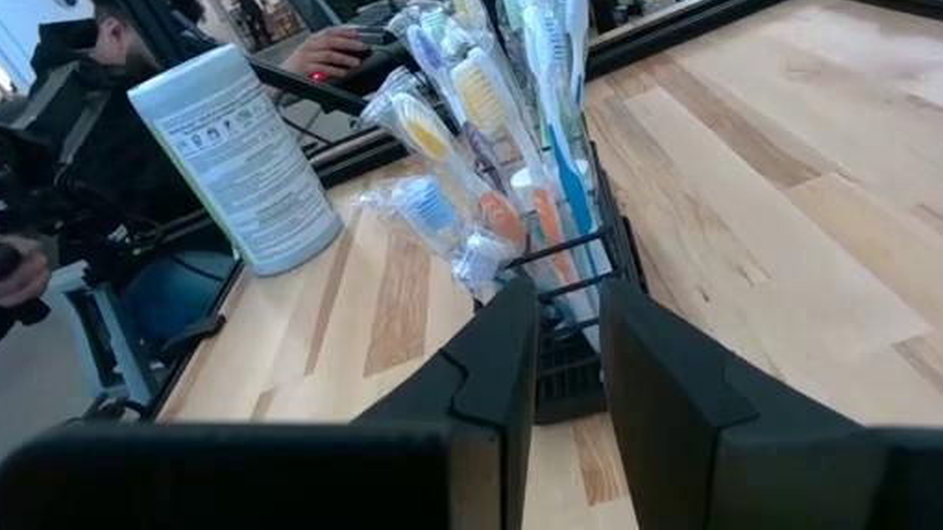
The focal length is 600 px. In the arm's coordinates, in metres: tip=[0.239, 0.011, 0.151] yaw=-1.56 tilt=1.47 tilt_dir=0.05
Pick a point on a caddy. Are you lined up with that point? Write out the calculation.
Caddy: pixel (538, 265)
Spot straight below the gripper: below the image
Gap right in the image ~ -0.026 m
Gap up in the image ~ 0.123 m
Image right, in the arm's axes = (cos(yaw), sin(yaw)) = (cos(-1.56), sin(-1.56)) = (0.011, -1.000)
Image up, in the arm's axes = (-sin(yaw), cos(yaw)) = (1.000, 0.011)
Move = gap right * image right + gap up * image up = -0.026 * (0.011, -1.000) + 0.123 * (1.000, 0.011) = (0.123, 0.027) m
Target = tip + move = (0.239, 0.011) + (0.123, 0.027) = (0.362, 0.038) m
Distance to move = sqrt(0.123**2 + 0.027**2) = 0.126 m
Lined up (within 0.02 m)? 0.126 >= 0.02, so no
